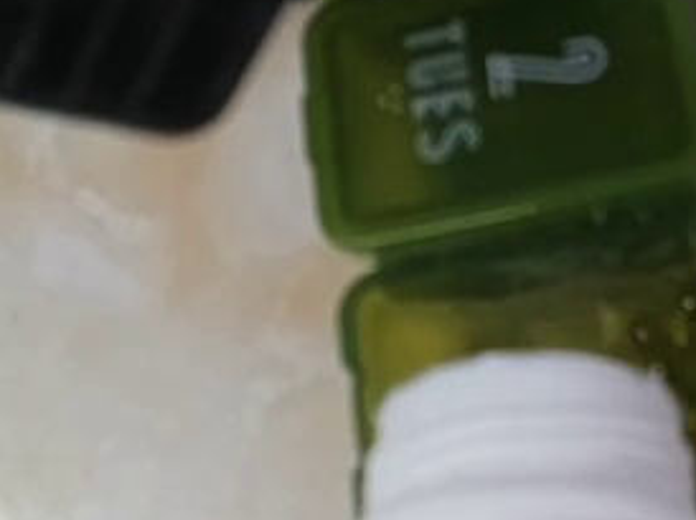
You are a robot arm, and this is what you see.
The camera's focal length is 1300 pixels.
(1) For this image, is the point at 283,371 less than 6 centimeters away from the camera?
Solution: No.
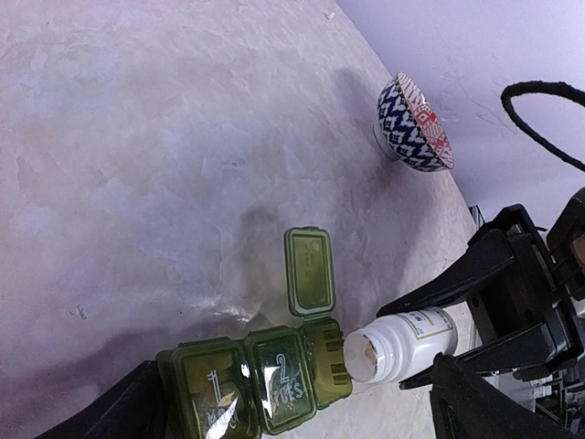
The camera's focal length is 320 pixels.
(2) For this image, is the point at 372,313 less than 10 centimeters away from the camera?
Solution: No.
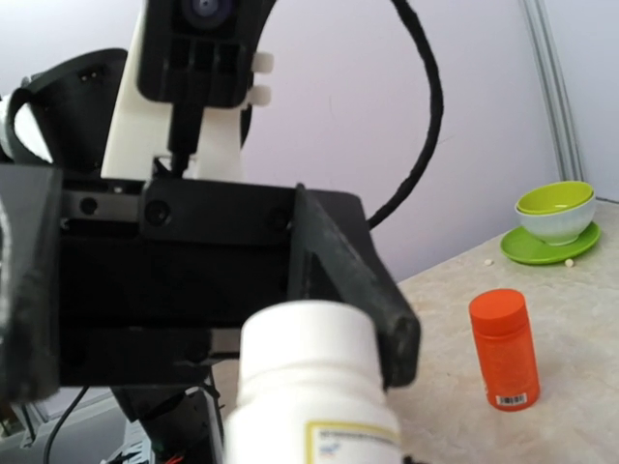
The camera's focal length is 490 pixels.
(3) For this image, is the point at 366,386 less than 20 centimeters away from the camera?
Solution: Yes.
